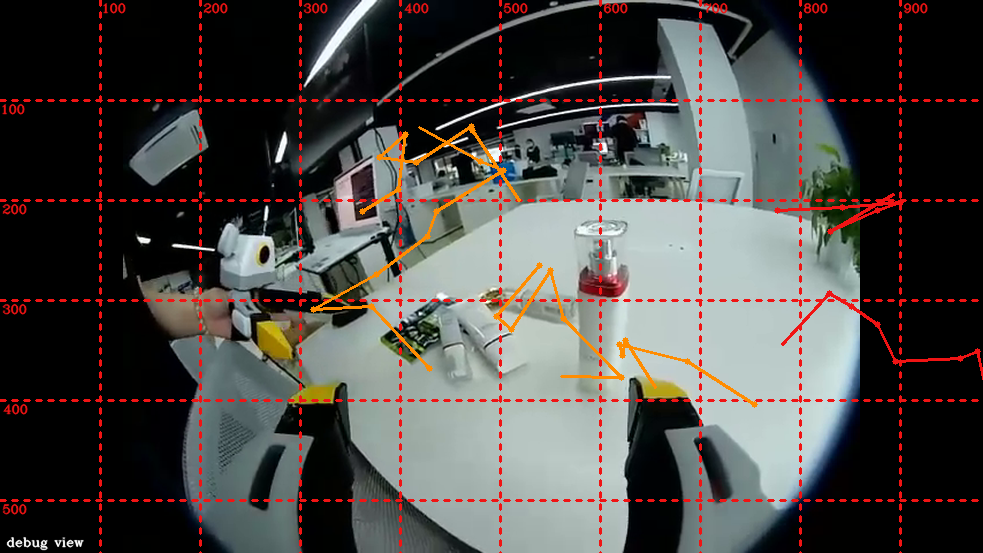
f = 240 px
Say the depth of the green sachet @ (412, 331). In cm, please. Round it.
about 40cm
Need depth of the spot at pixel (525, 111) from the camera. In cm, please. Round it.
about 506cm
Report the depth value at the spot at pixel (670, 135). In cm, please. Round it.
about 391cm
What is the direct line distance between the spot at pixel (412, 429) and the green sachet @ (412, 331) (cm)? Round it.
about 20cm
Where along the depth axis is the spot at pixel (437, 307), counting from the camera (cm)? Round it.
about 46cm
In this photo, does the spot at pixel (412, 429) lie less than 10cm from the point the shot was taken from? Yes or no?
no
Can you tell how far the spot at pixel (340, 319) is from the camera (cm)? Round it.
about 48cm
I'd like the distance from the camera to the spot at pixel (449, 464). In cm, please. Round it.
about 18cm
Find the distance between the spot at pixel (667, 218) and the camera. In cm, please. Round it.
about 61cm
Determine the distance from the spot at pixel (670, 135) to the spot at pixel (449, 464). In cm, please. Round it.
about 689cm
